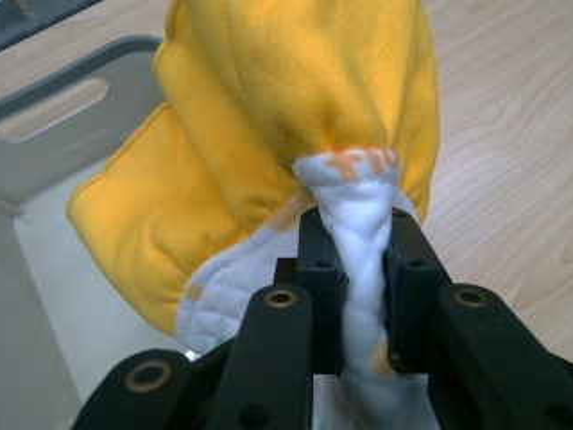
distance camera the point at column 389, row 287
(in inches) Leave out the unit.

3

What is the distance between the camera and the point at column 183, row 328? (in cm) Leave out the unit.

14

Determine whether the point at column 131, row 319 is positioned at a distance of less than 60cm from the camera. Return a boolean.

True

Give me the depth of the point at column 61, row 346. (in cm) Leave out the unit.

30

